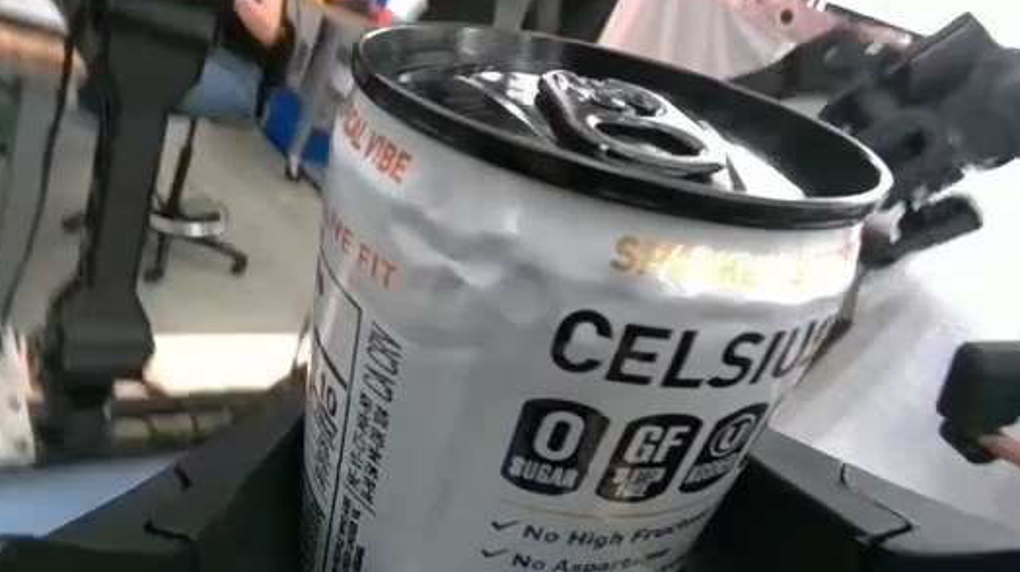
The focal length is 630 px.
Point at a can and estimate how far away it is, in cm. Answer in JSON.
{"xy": [592, 213], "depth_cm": 5.2}
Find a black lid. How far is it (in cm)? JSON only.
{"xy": [637, 133], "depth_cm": 7.4}
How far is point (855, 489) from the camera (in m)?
0.068
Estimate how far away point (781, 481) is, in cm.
7.0
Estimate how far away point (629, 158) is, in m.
0.068
